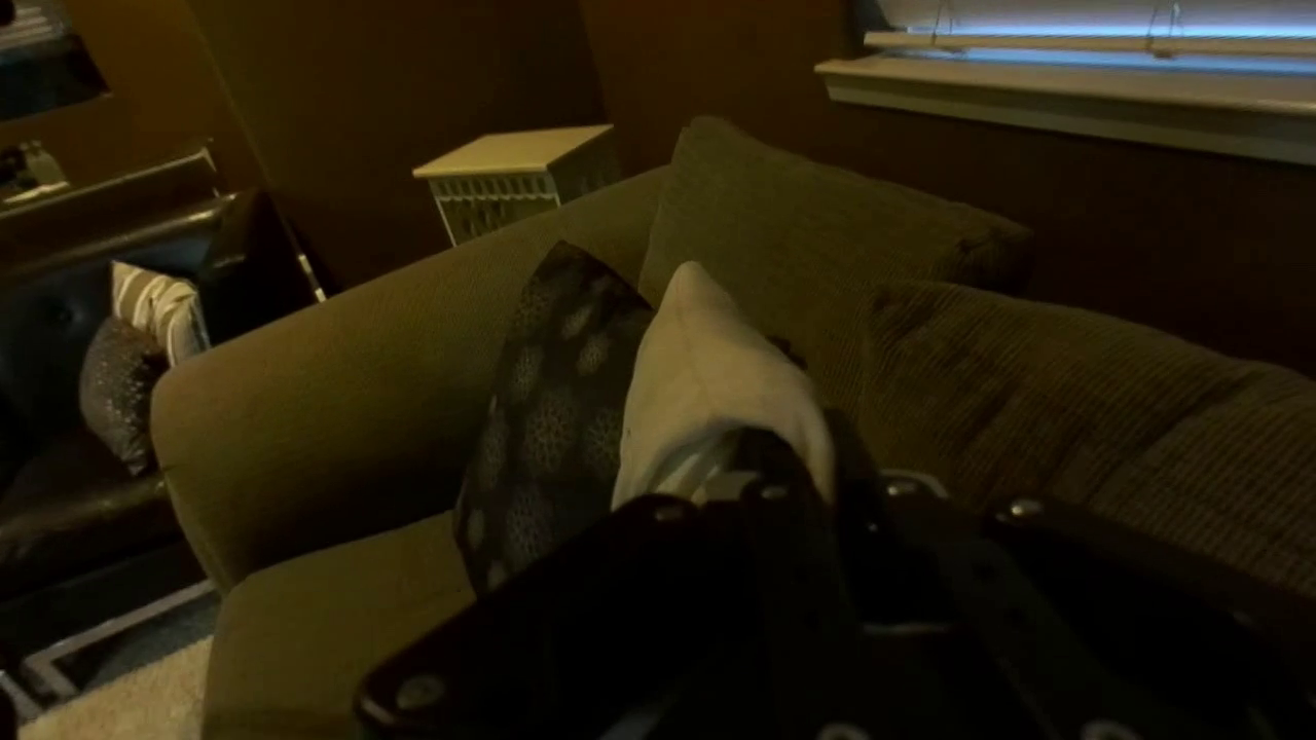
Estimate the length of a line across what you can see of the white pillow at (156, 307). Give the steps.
Physical span ≈ 15.0 cm
Endpoints: (139, 328), (182, 279)
Apparent span = √((182 − 139)² + (328 − 279)²) = 65 px
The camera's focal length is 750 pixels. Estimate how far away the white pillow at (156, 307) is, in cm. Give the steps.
Depth = focal length × physical span / apparent span = 750 × 15.0 / 65 = 173.1 cm
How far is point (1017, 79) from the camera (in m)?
0.80
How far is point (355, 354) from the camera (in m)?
1.18
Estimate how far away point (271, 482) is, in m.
1.15
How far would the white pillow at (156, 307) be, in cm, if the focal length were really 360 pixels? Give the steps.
Depth = focal length × physical span / apparent span = 360 × 15.0 / 65 = 83.1 cm
